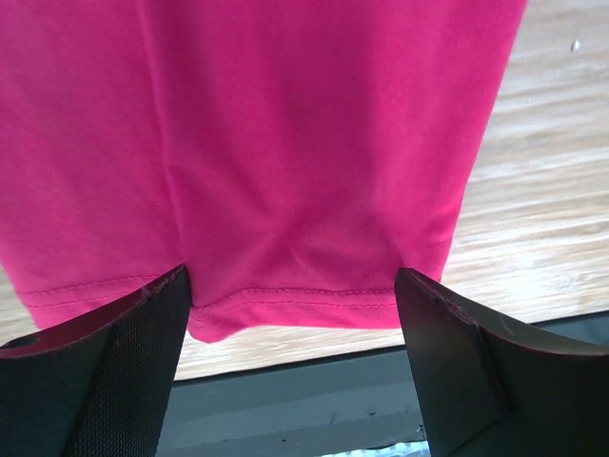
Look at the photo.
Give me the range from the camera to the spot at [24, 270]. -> 5.8 in
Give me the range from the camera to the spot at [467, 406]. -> 3.5 in
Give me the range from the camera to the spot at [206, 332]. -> 6.6 in
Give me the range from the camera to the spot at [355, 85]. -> 4.6 in
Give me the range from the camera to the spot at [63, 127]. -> 4.8 in
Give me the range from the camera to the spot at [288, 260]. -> 5.9 in
